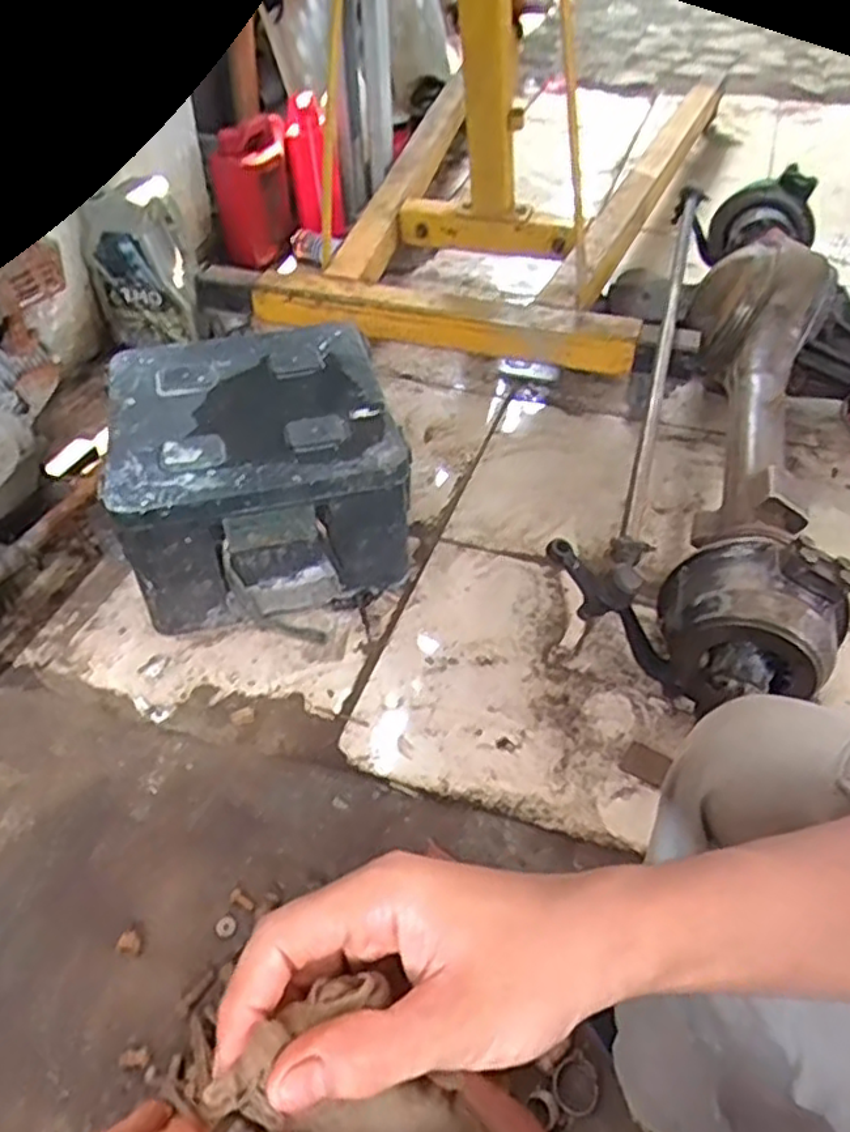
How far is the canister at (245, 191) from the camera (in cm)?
175.5
